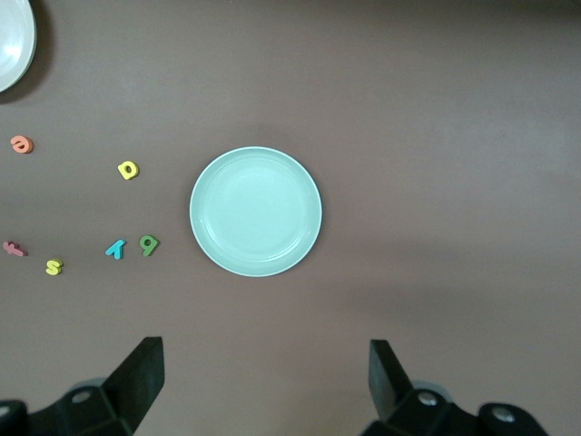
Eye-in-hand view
What is the depth value of the spot at pixel (485, 164) in cm? Round it. Don't use digits. -> fifty-four centimetres
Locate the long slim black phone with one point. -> can't see any long slim black phone
Judging from the image, how far is the green plate seen at (255, 211) from the spot at pixel (241, 196) in cm? Round it. Don't use digits. -> three centimetres
